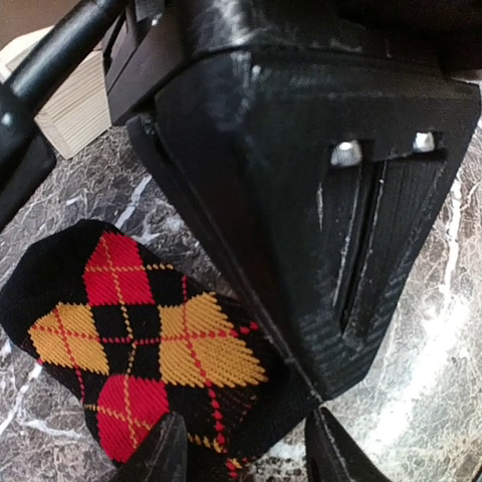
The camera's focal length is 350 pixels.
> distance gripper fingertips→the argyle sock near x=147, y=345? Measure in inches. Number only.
2.0
